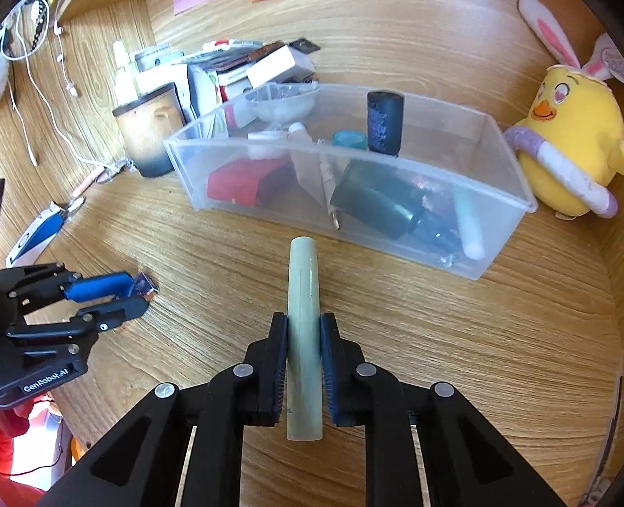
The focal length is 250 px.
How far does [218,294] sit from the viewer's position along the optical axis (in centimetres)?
16.3

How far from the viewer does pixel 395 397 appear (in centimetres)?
6.2

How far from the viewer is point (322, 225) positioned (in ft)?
0.59

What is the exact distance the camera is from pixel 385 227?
15.5 centimetres

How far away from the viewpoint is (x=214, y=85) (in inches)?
10.99

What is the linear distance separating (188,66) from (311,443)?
379mm

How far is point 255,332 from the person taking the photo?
0.14 metres

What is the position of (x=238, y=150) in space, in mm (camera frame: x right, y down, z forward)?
(-47, -66, 150)

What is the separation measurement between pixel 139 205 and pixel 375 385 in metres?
0.31

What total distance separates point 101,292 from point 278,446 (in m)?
0.17

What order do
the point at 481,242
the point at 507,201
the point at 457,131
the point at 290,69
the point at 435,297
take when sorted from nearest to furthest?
1. the point at 507,201
2. the point at 481,242
3. the point at 435,297
4. the point at 457,131
5. the point at 290,69

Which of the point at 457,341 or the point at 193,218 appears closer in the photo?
the point at 457,341

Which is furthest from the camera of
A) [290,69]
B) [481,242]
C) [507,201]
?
[290,69]

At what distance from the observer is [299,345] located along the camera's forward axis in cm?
10.5

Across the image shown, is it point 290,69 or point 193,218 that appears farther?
point 290,69

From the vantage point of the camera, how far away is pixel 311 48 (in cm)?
28.0

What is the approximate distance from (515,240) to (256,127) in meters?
0.29

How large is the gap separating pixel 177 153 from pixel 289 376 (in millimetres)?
181

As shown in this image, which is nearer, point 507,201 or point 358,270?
point 507,201

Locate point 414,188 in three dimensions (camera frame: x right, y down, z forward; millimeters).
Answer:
(54, -34, 122)

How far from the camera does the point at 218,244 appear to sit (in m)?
0.20

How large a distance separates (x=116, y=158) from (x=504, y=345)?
2.049 ft

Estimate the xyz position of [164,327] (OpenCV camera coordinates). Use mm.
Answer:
(-101, 51, 148)
